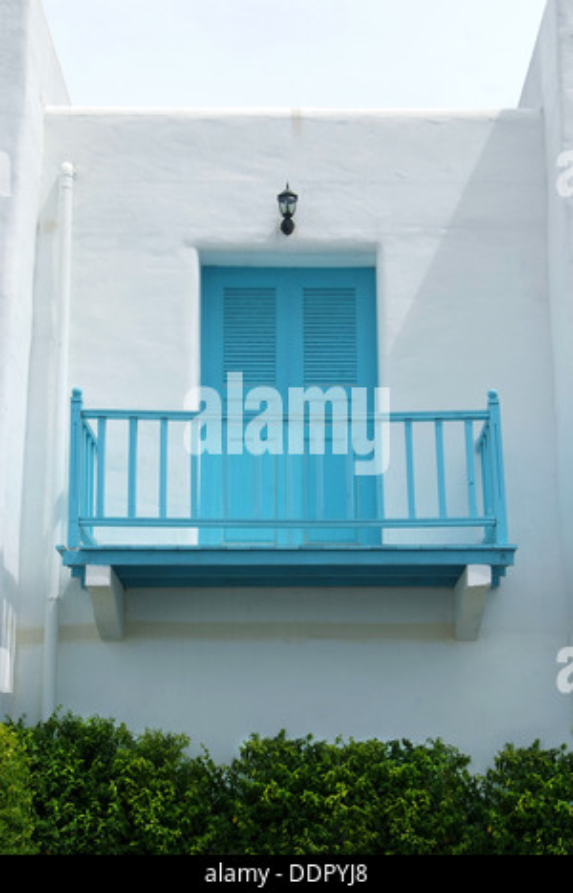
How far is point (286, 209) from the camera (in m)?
11.836
